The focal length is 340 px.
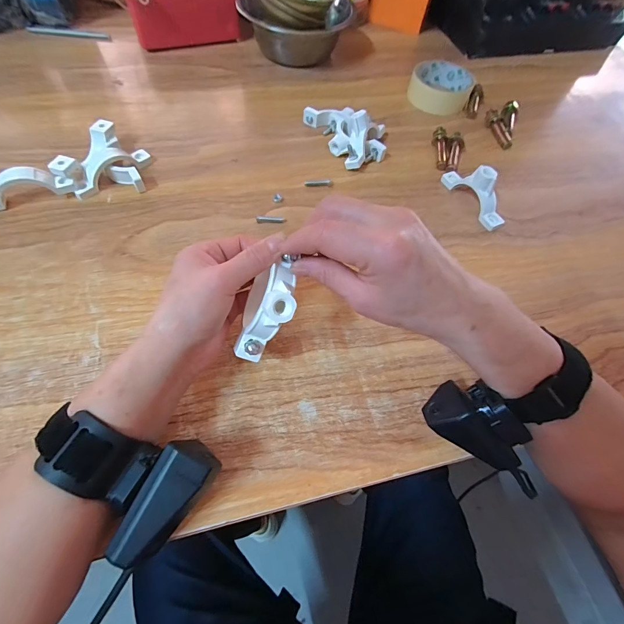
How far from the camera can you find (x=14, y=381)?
0.843ft

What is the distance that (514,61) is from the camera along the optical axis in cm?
60.5

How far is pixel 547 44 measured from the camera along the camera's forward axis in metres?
0.613

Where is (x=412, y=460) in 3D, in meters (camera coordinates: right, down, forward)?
(0.074, 0.110, 0.257)

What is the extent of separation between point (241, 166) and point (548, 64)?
0.618 meters

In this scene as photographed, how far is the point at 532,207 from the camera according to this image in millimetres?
410

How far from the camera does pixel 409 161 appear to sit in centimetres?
43.1

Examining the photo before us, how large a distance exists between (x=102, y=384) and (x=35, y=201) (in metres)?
0.276

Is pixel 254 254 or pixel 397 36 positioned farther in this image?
pixel 397 36

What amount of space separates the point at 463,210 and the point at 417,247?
25.1 cm

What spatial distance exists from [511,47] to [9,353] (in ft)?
2.693

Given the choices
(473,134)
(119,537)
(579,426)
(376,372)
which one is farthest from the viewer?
(473,134)

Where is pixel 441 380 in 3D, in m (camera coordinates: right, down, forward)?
(0.108, 0.057, 0.290)

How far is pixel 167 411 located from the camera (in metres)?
0.221

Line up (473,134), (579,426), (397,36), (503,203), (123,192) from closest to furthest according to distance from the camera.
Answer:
(579,426) < (123,192) < (503,203) < (473,134) < (397,36)

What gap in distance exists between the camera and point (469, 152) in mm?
457

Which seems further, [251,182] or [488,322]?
[251,182]

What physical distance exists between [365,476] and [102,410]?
17.9 centimetres

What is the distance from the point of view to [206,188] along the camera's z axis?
1.229 feet

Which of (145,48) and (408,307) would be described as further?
(145,48)

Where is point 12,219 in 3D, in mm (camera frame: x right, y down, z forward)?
(-301, -93, 336)

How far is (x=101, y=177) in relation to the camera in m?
0.371

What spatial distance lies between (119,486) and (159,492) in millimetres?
26
